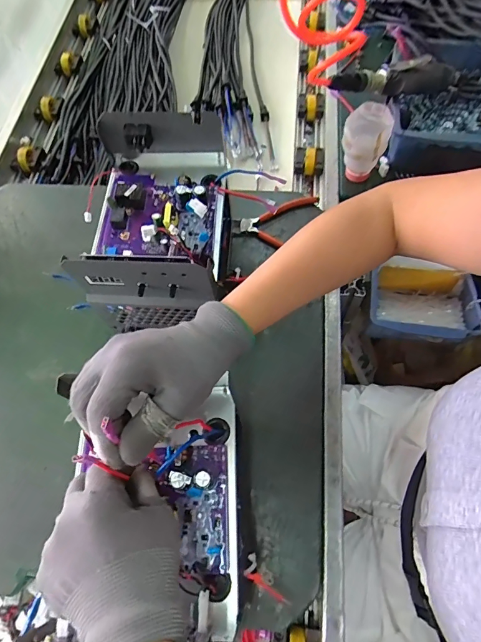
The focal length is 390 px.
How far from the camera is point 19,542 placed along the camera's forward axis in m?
0.47

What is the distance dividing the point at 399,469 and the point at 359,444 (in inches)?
3.30

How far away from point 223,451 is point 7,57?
3.872 feet

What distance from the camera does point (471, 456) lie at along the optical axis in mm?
250

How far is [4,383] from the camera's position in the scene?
21.49 inches

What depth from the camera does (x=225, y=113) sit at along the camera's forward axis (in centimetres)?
81.9

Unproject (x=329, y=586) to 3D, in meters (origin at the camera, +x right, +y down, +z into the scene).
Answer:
(0.098, 0.293, 0.433)

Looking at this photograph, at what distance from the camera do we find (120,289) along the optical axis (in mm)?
425

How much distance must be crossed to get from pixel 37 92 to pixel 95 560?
917 mm

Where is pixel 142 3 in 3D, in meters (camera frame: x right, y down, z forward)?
(-0.247, -0.799, 0.986)

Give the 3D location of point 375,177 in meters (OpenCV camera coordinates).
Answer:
(0.224, -0.237, 0.650)

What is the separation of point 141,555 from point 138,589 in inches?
0.72

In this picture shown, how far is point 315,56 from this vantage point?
2.575 feet

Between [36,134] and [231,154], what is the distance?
41.2cm

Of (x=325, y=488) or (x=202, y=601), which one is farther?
(x=325, y=488)

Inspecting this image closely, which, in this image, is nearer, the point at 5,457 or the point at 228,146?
the point at 5,457

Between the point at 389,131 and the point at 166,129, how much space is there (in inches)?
12.86

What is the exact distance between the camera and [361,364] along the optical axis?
0.98 metres

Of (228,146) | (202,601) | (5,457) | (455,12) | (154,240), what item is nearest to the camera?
(202,601)

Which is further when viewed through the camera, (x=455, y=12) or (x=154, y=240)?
(x=455, y=12)

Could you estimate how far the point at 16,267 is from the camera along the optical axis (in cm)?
62.1

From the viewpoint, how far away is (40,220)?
2.153ft

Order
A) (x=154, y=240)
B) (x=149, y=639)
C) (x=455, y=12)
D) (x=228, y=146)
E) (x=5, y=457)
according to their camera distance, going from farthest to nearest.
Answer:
(x=228, y=146), (x=455, y=12), (x=5, y=457), (x=154, y=240), (x=149, y=639)
